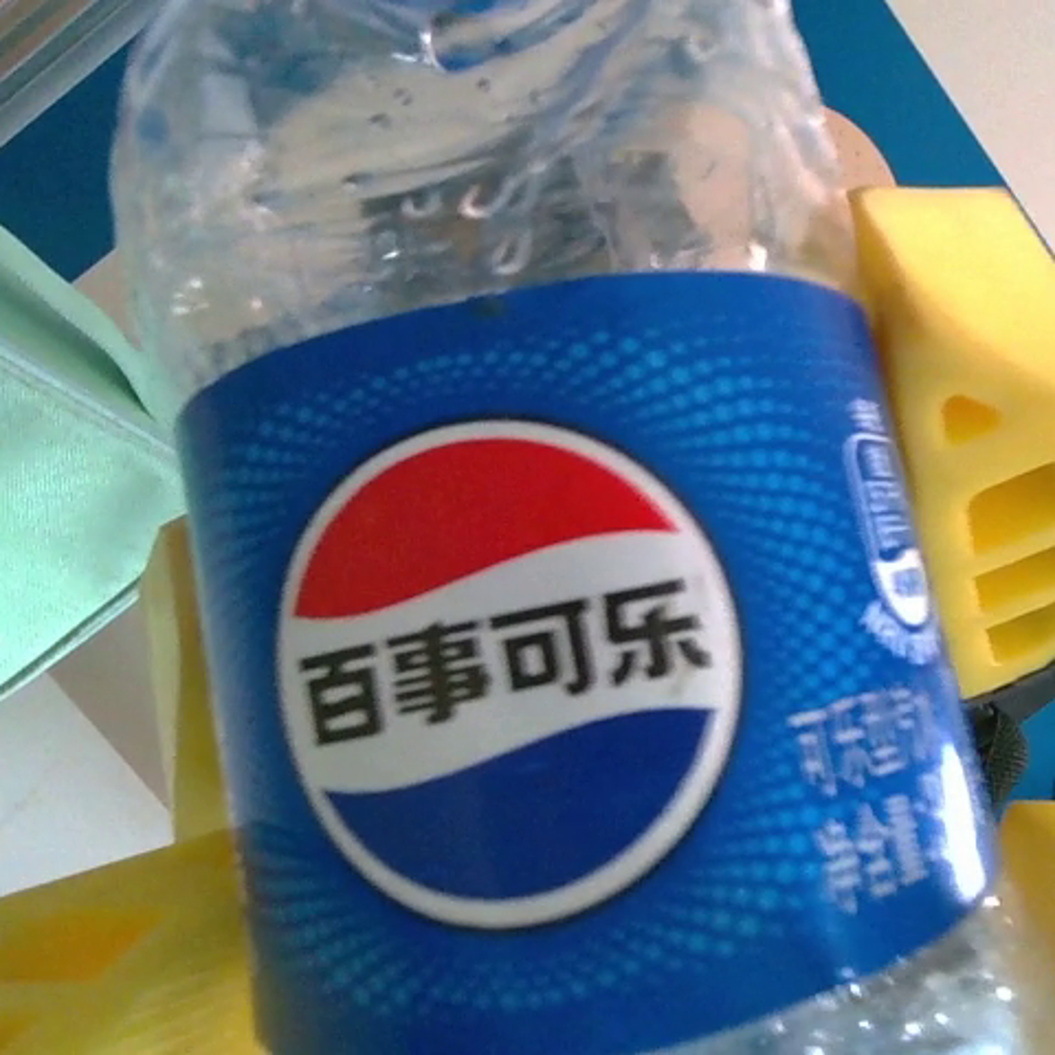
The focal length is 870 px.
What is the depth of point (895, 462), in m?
0.070
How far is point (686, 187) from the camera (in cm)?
6.5
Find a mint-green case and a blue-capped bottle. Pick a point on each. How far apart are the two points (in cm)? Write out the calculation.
Mint-green case: at (67, 471), depth ≈ 41.0 cm
Blue-capped bottle: at (603, 768), depth ≈ 5.4 cm
Gap across the image ≈ 28.3 cm
Depth gap = 41.0 − 5.4 = 35.6 cm
Straight-line distance = √(gap across the image² + depth gap²) = √(28.3² + 35.6²) = 45.5 cm
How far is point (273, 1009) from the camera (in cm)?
6.1
